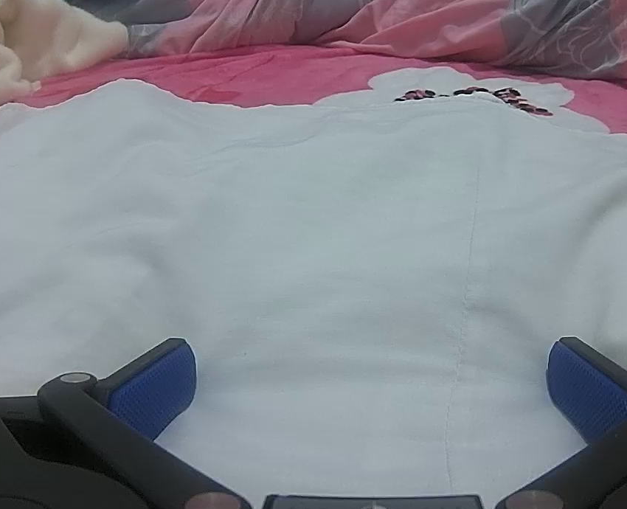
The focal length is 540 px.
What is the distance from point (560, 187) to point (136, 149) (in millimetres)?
193

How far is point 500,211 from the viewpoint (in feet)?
0.621

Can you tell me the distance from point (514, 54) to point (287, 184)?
1.326 ft

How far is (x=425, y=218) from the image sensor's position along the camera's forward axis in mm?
192

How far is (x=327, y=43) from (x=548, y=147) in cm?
46.6

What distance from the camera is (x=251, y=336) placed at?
152 mm

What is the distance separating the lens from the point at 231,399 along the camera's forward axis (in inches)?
5.19

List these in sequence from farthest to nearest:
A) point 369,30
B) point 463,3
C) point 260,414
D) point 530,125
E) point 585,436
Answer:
point 369,30 > point 463,3 > point 530,125 > point 260,414 > point 585,436

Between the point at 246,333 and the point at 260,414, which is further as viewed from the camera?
the point at 246,333

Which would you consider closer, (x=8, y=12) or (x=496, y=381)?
(x=496, y=381)

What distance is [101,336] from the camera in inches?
5.80

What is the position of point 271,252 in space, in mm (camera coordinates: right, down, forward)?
(-14, -1, 182)

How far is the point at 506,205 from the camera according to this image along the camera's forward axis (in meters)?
0.193

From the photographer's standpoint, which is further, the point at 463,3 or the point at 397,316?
the point at 463,3

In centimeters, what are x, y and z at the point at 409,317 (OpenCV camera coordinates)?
(2.7, 1.8, 15.3)

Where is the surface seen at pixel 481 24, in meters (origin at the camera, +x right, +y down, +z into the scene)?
(0.169, -0.236, 0.514)

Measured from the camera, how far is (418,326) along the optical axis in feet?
0.491

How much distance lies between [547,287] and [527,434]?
2.25 inches

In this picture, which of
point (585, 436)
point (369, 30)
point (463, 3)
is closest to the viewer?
point (585, 436)

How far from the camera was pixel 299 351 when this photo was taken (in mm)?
145

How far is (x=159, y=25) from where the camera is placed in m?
0.649

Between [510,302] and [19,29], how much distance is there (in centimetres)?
63.3

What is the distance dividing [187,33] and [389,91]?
0.307 metres
